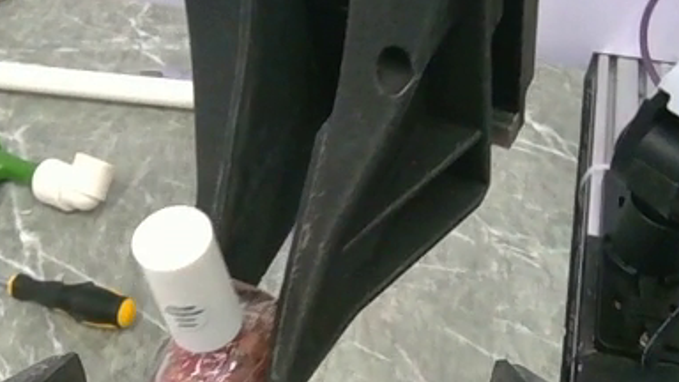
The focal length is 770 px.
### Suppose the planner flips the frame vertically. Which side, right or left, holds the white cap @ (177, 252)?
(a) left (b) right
(a)

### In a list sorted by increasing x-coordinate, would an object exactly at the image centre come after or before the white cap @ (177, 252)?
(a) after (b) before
(a)

